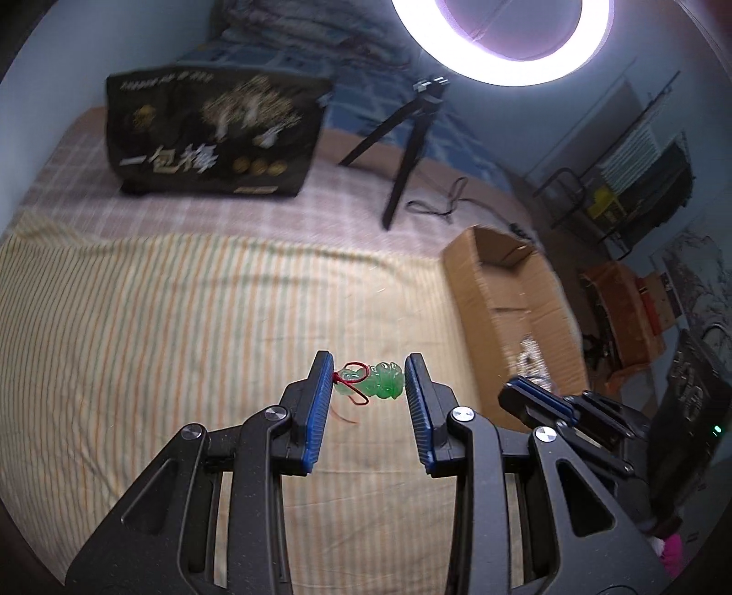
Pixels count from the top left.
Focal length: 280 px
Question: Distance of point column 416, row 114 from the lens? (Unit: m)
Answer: 0.289

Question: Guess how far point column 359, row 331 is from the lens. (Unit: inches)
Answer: 10.5

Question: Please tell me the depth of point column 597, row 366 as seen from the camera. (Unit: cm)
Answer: 102.3

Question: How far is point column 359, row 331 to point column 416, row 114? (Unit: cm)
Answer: 25.8

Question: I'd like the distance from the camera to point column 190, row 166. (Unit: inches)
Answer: 9.1

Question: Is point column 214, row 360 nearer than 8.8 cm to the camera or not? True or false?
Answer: False

